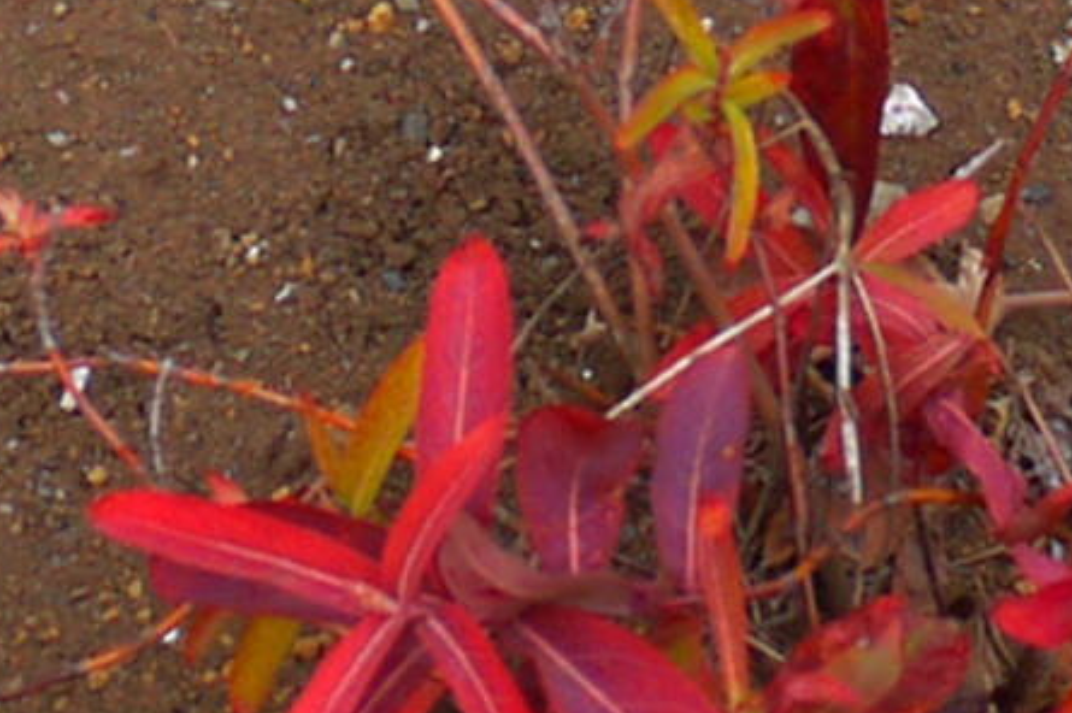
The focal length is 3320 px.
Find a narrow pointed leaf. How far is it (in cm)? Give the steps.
Location: (244, 552)
Opposite edges: (95, 502), (381, 598)
Apparent size = sqrt((381 - 95)**2 + (598 - 502)**2) = 302 px
Actual size ~ 4.5 cm
Distance = focal length * actual size / apparent size = 3320 * 4.5 / 302 = 49.5 cm
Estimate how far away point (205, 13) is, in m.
0.769
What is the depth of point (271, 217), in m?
0.736
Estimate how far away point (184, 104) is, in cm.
75.4
